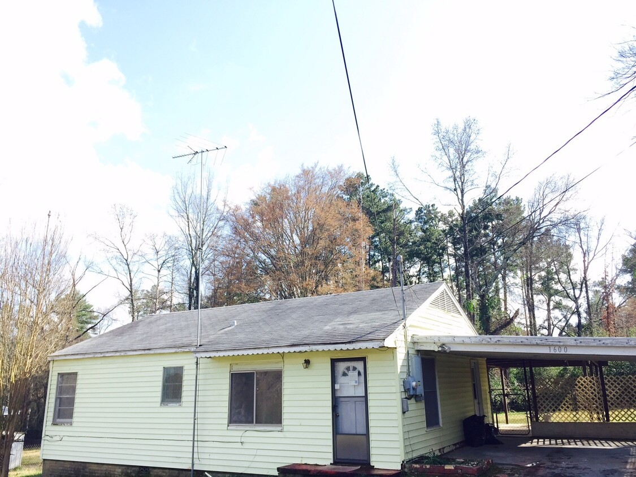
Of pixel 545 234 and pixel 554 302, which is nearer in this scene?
pixel 545 234

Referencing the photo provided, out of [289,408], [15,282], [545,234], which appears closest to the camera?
[289,408]

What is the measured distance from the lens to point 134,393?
12.6m

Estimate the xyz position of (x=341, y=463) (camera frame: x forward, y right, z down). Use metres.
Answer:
(9.46, 0.45, 4.40)

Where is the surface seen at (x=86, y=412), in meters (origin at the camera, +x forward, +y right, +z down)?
(13.30, -6.35, 4.77)

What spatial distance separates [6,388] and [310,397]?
10.3m

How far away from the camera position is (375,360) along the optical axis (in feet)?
31.5

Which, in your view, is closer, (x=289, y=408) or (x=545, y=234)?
(x=289, y=408)

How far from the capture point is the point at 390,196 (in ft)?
119

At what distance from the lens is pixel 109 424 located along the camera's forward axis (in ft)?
42.1

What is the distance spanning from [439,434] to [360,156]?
6626 mm

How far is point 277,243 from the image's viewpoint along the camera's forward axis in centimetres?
2925

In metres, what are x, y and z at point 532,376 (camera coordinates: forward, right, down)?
(15.07, 6.66, 4.28)

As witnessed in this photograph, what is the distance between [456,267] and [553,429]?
629 inches

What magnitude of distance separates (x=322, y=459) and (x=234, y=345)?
313cm

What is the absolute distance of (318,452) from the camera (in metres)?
9.75

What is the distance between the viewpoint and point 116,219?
32.0 metres

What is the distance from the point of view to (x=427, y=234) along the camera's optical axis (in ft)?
109

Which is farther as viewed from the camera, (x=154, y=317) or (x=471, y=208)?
(x=471, y=208)

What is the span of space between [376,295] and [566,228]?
807 inches

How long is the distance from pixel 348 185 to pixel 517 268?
12.6m

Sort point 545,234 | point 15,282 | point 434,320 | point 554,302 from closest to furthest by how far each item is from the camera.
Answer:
point 434,320 → point 15,282 → point 545,234 → point 554,302

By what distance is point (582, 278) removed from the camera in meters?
31.8
